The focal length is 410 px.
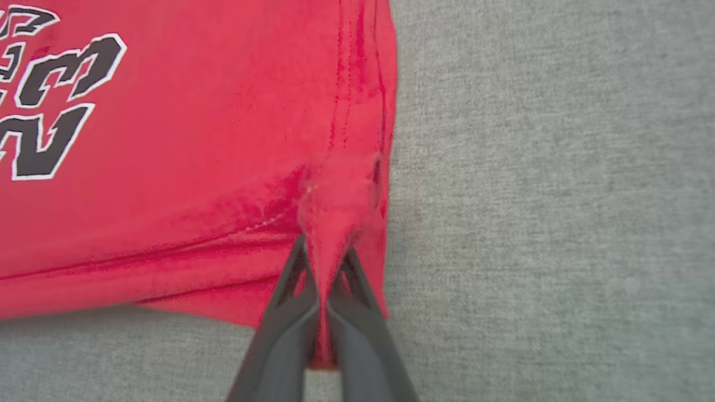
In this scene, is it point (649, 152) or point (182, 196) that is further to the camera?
point (182, 196)

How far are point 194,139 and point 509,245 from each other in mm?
128

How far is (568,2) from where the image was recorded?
0.482 feet

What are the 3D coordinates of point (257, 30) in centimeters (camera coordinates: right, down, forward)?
(-4.5, -7.7, 17.9)

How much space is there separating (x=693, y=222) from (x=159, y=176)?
0.588ft

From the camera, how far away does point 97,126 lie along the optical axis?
185 mm

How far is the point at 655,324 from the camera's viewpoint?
0.11 metres

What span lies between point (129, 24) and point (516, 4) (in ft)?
0.64

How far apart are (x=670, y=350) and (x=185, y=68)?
20.3 centimetres

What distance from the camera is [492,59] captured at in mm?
146

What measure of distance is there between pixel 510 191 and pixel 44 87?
0.813 feet

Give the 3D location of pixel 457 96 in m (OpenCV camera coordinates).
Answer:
(0.034, -0.035, 0.144)

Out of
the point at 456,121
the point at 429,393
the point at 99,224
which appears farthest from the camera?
the point at 99,224

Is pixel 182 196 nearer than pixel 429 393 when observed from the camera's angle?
No

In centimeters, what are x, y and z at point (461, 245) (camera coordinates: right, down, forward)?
(3.1, 1.4, 12.6)

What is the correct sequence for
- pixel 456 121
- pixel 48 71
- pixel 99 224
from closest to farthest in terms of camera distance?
pixel 456 121 → pixel 99 224 → pixel 48 71

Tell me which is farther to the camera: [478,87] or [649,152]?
[478,87]

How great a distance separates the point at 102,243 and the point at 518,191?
6.14 inches

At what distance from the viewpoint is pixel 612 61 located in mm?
135

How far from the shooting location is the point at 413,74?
15.2 centimetres

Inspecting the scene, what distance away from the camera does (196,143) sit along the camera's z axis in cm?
16.7

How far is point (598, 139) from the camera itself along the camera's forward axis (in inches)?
5.02

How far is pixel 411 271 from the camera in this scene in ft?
0.42
